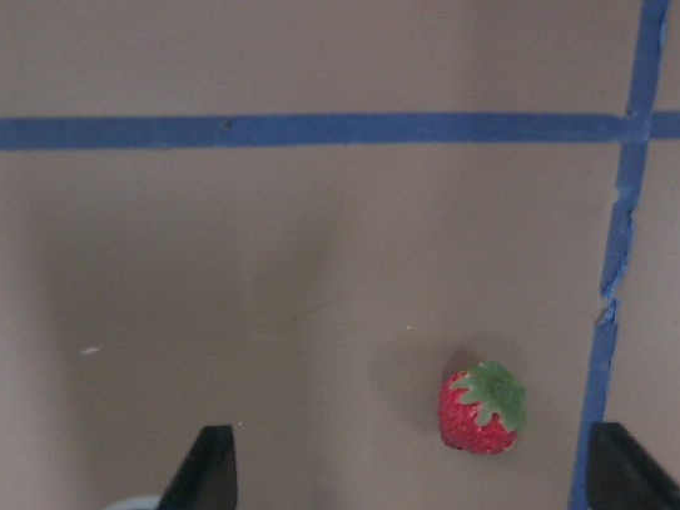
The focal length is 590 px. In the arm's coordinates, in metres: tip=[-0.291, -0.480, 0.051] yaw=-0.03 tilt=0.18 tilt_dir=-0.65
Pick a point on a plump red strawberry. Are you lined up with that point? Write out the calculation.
Plump red strawberry: at (480, 407)
Where the gripper would land: (377, 354)
Error right in the picture ≈ 0.031 m
Error up in the picture ≈ -0.010 m
Picture right, in the arm's axes = (cos(yaw), sin(yaw)) = (cos(-0.03), sin(-0.03)) = (1.000, -0.030)
Picture up, in the arm's axes = (-sin(yaw), cos(yaw)) = (0.030, 1.000)
Move = error right × picture right + error up × picture up = 0.031 × (1.000, -0.030) + (-0.010) × (0.030, 1.000) = (0.031, -0.011) m
Goal = tip + move = (-0.291, -0.480) + (0.031, -0.011) = (-0.260, -0.491) m
Length of the move = √(0.031² + (-0.011)²) = 0.033 m
Lined up (within 0.02 m)? 0.033 ≥ 0.02, so no
